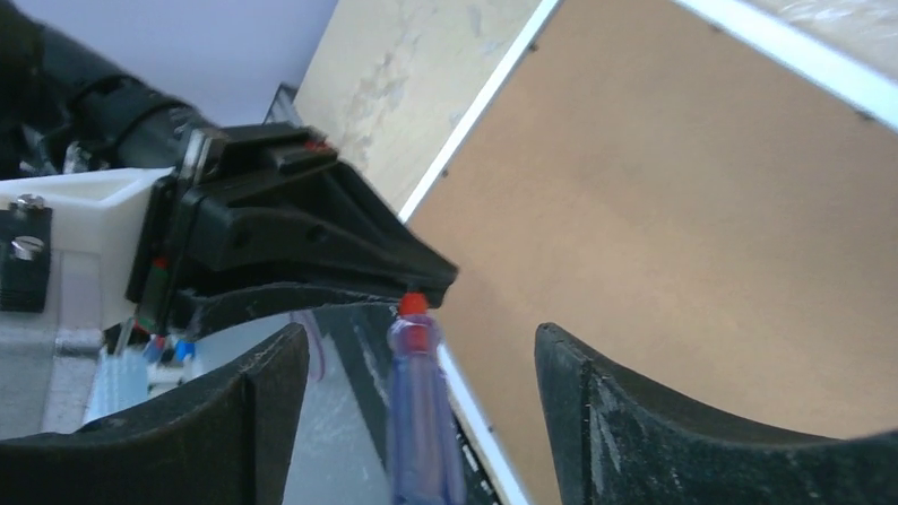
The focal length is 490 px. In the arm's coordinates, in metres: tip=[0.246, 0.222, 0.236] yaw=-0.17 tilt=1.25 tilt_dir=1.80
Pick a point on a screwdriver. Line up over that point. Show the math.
Screwdriver: pixel (426, 475)
Going straight down, the gripper lands at: (703, 345)
Error right in the image ≈ 0.010 m (as if seen from straight overhead; perspective puts the point's pixel left of the landing spot)
Error up in the image ≈ -0.040 m
Image right, in the arm's axes = (cos(yaw), sin(yaw)) = (cos(-0.17), sin(-0.17)) = (0.986, -0.169)
Image up, in the arm's axes = (-sin(yaw), cos(yaw)) = (0.169, 0.986)
Move = error right × image right + error up × image up = 0.010 × (0.986, -0.169) + (-0.040) × (0.169, 0.986) = (0.003, -0.041) m
Target = tip + move = (0.246, 0.222) + (0.003, -0.041) = (0.249, 0.181) m
Length of the move = √(0.003² + (-0.041)²) = 0.041 m
Lined up before moving (within 0.02 m)? 0.041 ≥ 0.02, so no
